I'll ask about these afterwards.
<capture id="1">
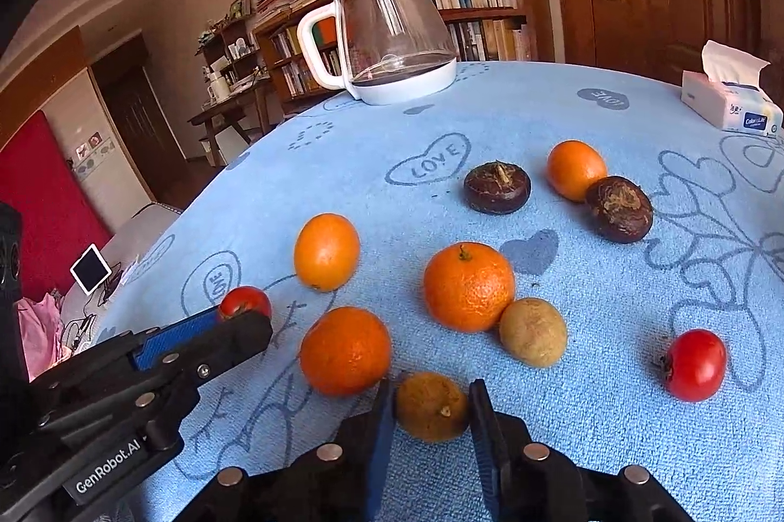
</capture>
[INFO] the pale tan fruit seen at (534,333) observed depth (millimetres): 117
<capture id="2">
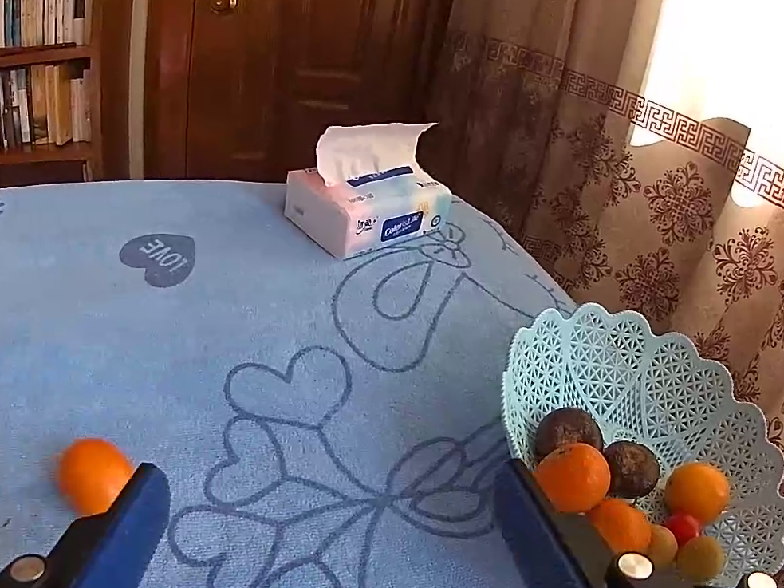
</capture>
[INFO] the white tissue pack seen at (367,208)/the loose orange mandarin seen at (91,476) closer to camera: loose orange mandarin
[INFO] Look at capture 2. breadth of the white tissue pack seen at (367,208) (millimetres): 133
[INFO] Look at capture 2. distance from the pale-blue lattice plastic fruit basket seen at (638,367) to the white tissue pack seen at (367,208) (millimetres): 240
